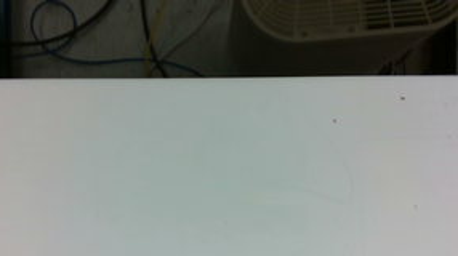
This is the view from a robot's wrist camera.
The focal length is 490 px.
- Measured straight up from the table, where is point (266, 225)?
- 0.0 inches
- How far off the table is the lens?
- 13.0 inches
